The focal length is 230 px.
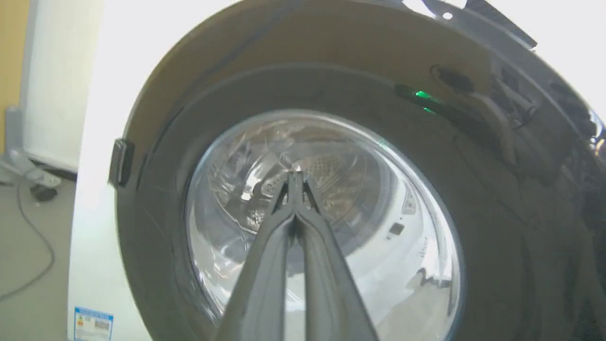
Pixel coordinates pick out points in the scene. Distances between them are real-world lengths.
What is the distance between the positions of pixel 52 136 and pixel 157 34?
3.009 feet

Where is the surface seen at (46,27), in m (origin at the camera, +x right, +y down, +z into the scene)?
(-0.796, -0.429, 0.671)

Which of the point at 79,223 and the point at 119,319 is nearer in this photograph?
the point at 79,223

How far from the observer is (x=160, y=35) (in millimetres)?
264

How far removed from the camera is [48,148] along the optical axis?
2.691ft

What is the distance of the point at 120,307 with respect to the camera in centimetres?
41.1

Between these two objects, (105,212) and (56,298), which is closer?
(105,212)

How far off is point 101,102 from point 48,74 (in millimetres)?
772

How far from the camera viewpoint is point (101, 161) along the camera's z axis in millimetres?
307

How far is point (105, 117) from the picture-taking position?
287 mm

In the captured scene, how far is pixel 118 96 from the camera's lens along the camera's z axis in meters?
0.281

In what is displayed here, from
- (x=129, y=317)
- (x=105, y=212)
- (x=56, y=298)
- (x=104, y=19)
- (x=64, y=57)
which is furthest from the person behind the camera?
(x=64, y=57)

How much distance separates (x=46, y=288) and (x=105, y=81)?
2.029ft

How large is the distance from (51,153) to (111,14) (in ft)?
3.055

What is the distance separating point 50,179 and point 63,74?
370 mm

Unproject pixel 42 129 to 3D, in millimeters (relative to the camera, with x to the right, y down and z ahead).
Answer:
(-929, -127, 792)

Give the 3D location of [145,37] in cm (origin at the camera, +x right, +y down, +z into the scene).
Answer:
(-18.0, -14.8, 26.3)

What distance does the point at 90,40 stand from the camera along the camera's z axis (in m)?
0.703

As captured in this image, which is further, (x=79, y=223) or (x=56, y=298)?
(x=56, y=298)

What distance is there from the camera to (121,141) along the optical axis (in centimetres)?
27.7

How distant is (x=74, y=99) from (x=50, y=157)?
26.3 centimetres

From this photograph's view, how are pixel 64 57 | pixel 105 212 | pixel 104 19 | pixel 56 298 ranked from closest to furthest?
1. pixel 104 19
2. pixel 105 212
3. pixel 56 298
4. pixel 64 57

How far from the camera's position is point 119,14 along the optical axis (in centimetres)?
25.1
